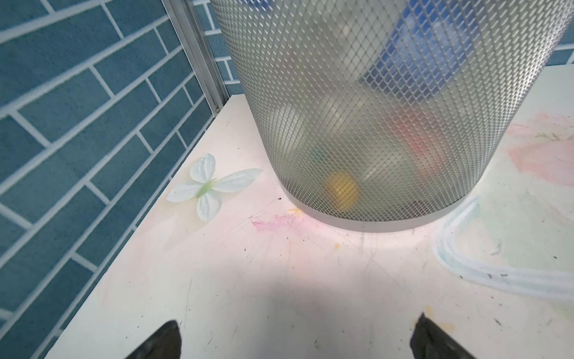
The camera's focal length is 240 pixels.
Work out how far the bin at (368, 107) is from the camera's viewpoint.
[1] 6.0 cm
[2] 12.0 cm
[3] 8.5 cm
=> 2
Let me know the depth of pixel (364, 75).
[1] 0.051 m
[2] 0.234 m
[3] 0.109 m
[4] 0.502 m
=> 3
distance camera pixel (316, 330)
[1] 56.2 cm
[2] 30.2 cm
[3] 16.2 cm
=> 3
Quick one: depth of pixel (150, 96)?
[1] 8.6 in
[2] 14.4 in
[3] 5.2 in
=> 2
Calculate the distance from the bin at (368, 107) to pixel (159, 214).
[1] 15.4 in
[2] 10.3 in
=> 2
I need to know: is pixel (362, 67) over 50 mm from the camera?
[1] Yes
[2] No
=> 1
